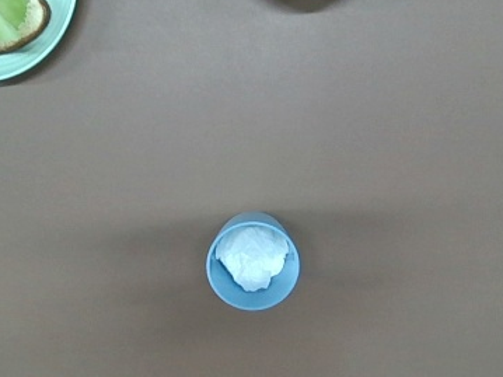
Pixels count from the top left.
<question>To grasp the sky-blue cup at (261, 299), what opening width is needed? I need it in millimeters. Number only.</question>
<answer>86</answer>
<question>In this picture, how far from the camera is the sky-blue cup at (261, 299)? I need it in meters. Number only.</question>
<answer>0.508</answer>
